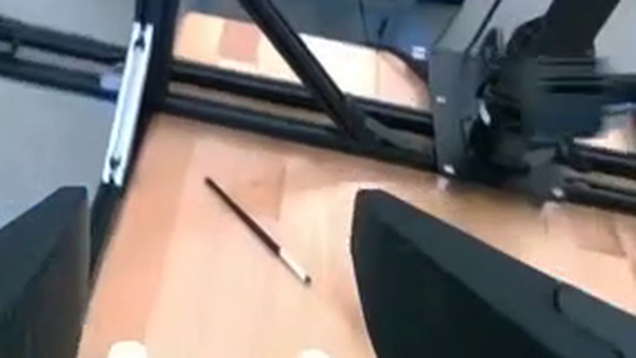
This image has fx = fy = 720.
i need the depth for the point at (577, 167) 82 centimetres
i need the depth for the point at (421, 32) 240 centimetres
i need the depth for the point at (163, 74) 71 centimetres
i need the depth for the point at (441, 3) 253 centimetres
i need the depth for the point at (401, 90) 86 centimetres
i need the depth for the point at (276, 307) 62 centimetres
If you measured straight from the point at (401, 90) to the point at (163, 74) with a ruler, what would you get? 29 centimetres
